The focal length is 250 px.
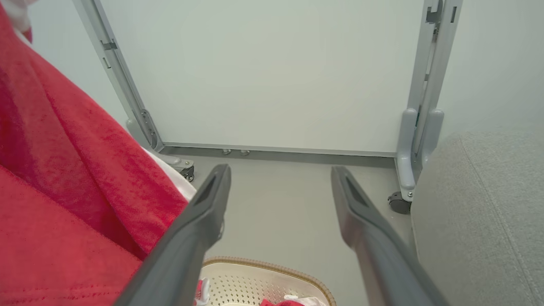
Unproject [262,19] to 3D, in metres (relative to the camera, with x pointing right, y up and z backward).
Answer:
(-0.026, 0.374, -0.703)

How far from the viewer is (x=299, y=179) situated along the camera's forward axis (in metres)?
0.90

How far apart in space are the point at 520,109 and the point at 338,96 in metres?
0.47

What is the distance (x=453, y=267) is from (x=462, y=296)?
1.68 inches

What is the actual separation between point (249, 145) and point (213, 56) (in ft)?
1.13

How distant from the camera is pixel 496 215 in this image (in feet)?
1.00

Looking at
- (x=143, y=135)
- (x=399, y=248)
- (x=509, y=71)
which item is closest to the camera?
(x=399, y=248)

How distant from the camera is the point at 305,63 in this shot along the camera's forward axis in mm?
740

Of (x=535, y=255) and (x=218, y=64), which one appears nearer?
(x=535, y=255)

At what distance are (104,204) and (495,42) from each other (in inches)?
32.50

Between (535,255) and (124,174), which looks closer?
(124,174)

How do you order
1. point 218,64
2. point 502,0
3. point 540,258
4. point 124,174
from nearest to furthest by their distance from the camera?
1. point 124,174
2. point 540,258
3. point 502,0
4. point 218,64

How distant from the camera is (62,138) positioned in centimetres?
13.9

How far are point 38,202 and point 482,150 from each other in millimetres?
527

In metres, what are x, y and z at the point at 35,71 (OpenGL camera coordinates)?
(-0.124, 0.043, -0.127)

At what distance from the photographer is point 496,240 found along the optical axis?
28.7cm

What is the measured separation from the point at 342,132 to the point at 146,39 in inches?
28.61

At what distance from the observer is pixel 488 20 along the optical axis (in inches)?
22.19

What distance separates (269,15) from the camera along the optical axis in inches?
27.22

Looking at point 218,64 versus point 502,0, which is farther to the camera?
point 218,64

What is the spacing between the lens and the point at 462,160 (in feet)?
1.32

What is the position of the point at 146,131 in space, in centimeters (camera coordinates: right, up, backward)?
(-51.5, 9.0, -103.3)

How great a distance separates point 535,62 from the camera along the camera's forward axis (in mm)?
580
